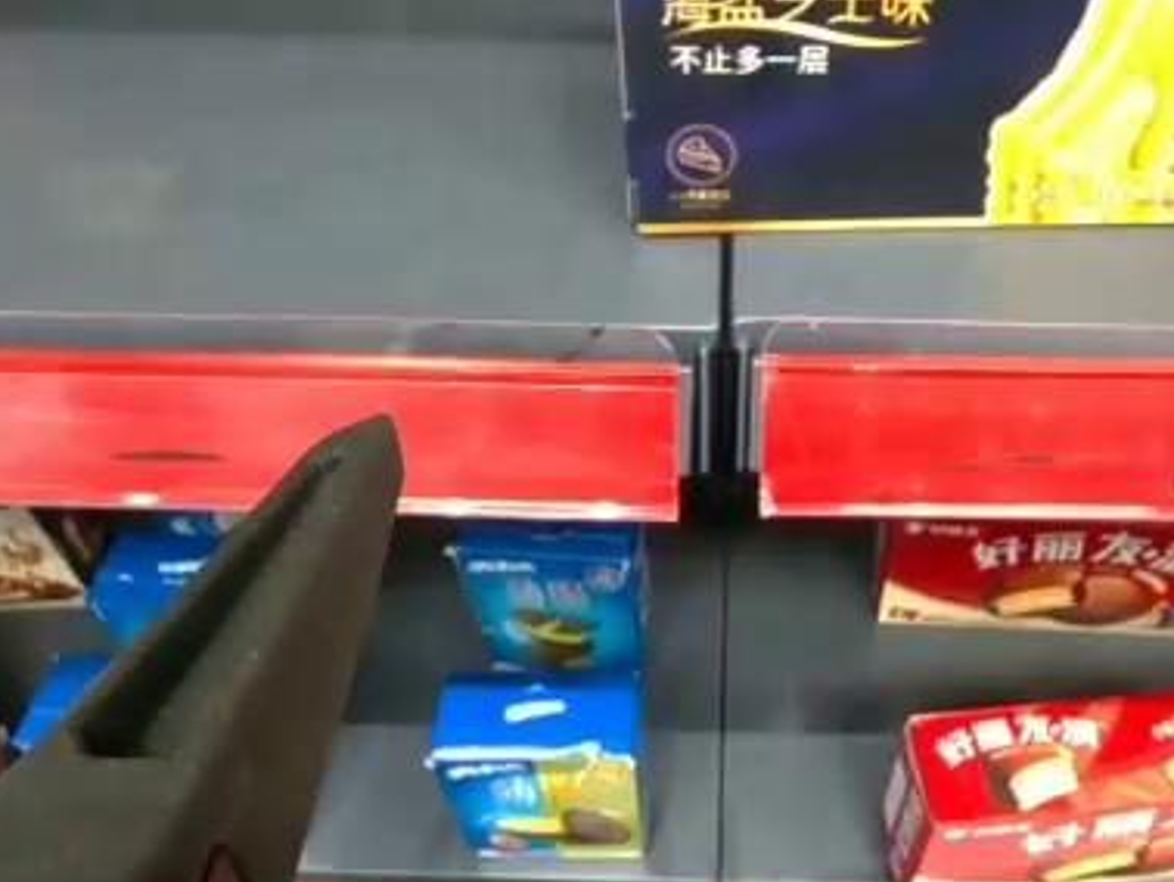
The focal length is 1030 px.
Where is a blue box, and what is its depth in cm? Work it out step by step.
Location: (532, 759)
Edge pixels: (430, 765), (638, 765)
Span in the image = 638 - 430 = 208 px
True span: about 10.2 cm
Depth = focal length * true span / span in the image = 1030 * 10.2 / 208 = 50.5 cm
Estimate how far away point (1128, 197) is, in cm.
26.6
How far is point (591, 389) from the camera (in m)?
0.250
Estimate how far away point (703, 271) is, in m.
0.262
